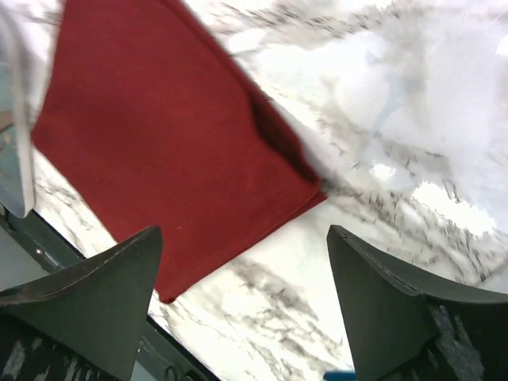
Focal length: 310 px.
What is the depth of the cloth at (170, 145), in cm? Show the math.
Actual span ≈ 24.8 cm
Opposite edges: (63, 15), (251, 245)
Span in the image = √((251 - 63)² + (245 - 15)²) = 297 px
Depth = focal length × actual span / span in the image = 310 × 24.8 / 297 = 25.9 cm
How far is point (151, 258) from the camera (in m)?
0.14
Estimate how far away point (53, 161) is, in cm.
35.6
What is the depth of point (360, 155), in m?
0.19
